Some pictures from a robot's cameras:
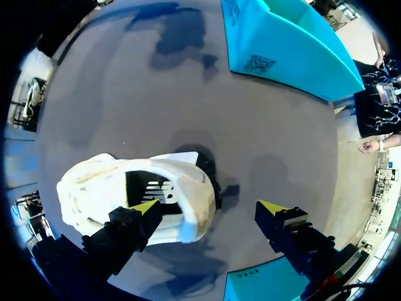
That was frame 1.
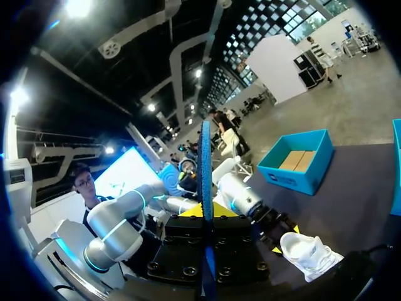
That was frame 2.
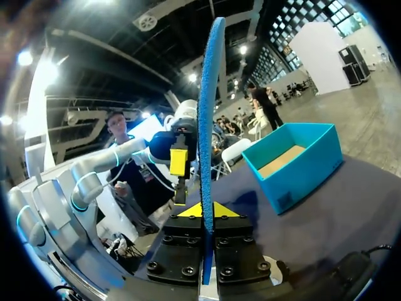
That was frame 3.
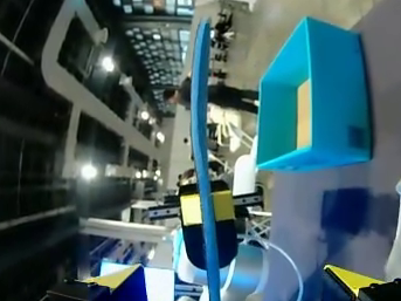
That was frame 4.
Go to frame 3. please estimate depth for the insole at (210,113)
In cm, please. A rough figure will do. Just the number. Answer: 7
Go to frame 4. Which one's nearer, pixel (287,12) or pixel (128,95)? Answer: pixel (287,12)
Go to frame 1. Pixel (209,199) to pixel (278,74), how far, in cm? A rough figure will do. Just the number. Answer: 23
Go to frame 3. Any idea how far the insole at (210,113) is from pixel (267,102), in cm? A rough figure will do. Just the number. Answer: 337
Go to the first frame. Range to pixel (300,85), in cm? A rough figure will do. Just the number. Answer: 20
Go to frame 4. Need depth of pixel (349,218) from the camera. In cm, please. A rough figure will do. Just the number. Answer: 44
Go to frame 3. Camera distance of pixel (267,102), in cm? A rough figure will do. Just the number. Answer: 284
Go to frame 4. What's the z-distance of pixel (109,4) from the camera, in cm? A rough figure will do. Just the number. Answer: 609
